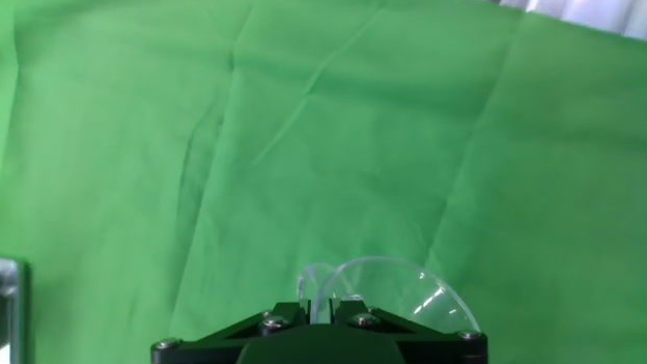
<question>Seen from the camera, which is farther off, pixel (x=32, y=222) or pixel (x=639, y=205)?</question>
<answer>Pixel (x=32, y=222)</answer>
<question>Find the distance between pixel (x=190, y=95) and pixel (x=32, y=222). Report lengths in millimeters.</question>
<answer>Around 180 millimetres</answer>
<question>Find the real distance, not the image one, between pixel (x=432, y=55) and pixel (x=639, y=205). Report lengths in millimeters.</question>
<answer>Around 166 millimetres</answer>
